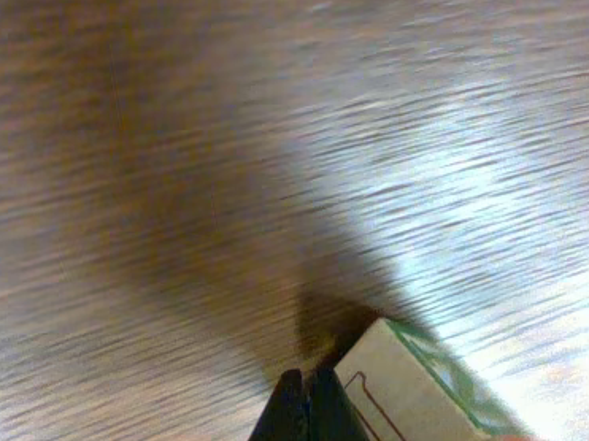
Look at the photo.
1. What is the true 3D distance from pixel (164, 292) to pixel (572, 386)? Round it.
0.14m
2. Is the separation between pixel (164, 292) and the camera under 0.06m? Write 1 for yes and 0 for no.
0
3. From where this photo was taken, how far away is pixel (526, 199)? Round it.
0.11m
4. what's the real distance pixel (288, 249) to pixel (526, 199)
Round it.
0.05m
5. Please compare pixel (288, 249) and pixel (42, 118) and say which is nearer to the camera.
pixel (42, 118)
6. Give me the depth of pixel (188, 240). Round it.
0.08m
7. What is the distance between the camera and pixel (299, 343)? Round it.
0.10m
